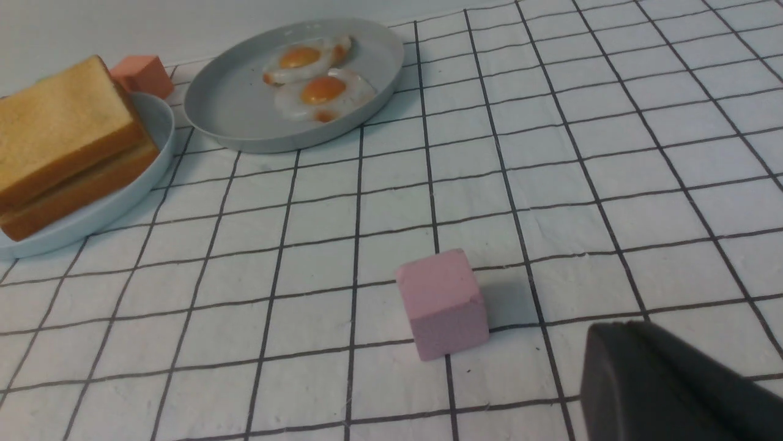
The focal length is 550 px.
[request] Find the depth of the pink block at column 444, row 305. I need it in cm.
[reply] about 24.4 centimetres
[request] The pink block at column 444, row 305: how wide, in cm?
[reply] about 3.3 centimetres
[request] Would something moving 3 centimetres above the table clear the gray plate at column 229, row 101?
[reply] yes
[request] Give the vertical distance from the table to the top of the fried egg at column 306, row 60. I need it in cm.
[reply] about 1.6 centimetres
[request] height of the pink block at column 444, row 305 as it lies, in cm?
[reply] about 3.6 centimetres
